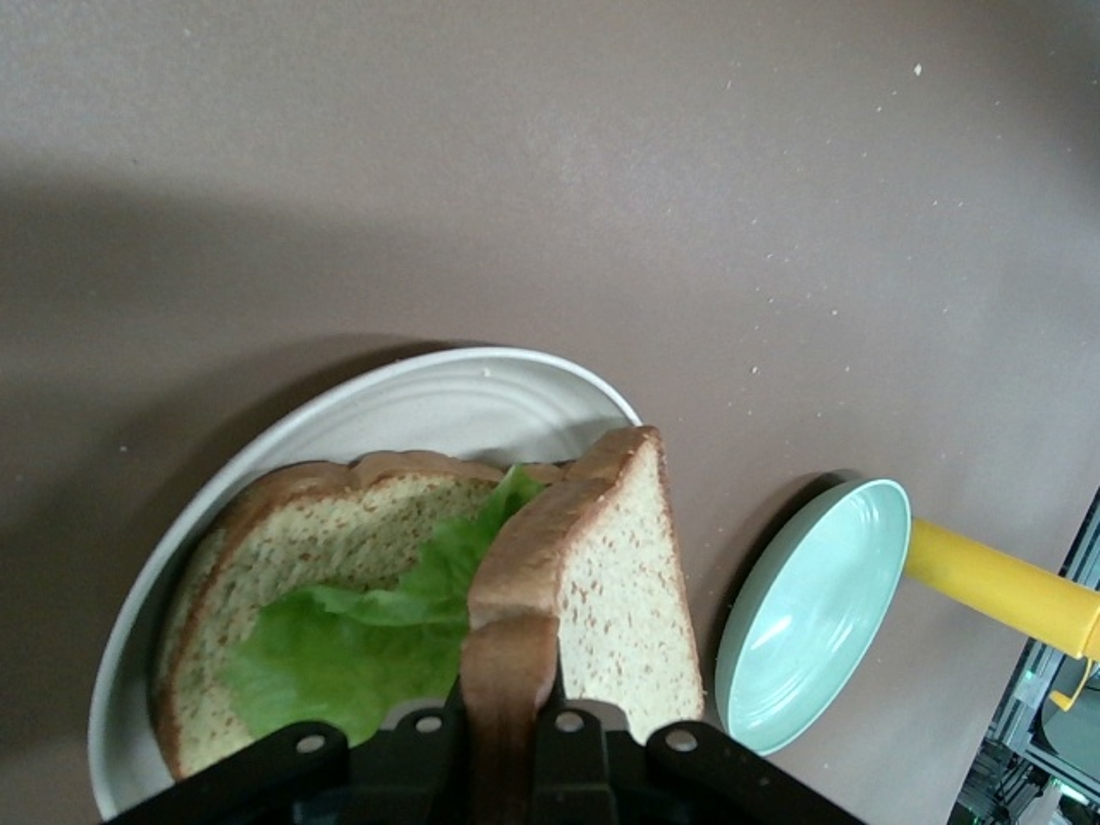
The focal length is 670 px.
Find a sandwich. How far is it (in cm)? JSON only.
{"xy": [330, 600], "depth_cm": 18.3}
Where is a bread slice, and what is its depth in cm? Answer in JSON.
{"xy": [318, 523], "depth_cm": 18.7}
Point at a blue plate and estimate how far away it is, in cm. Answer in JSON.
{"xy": [815, 597], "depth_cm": 47.8}
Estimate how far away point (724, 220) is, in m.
0.289
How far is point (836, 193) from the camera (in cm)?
33.8
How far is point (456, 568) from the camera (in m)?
0.197
